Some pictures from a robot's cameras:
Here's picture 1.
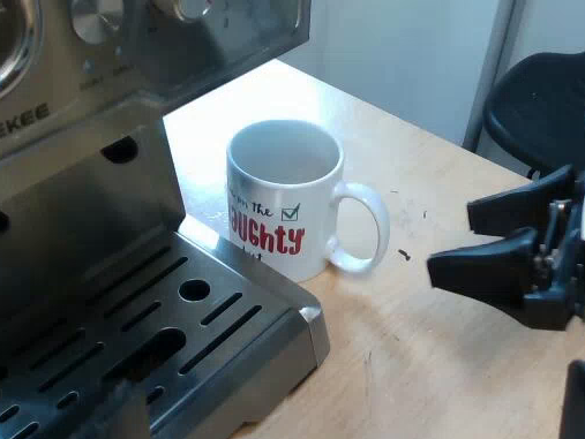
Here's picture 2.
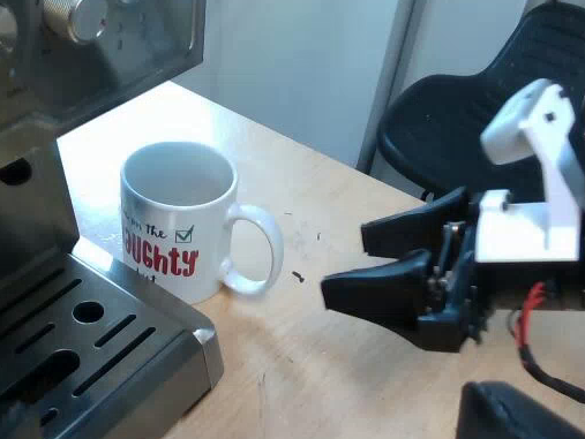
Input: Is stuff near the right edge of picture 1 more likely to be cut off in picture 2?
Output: No.
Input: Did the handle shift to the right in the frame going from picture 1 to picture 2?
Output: No.
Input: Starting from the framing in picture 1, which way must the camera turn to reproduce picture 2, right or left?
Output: Right.
